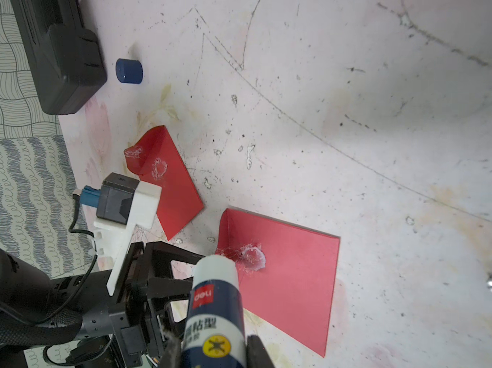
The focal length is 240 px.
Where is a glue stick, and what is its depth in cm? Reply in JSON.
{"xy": [214, 300], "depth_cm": 9.7}
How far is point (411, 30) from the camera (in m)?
0.127
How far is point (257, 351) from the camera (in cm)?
8.1
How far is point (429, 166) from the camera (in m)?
0.135
